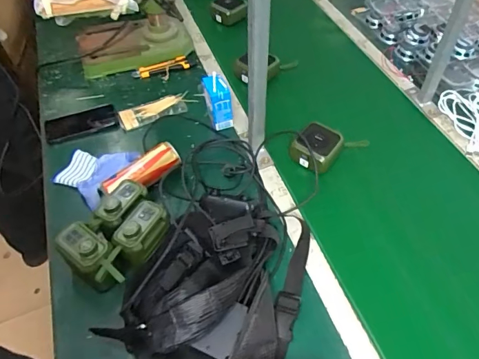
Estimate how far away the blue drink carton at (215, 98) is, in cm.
87.0
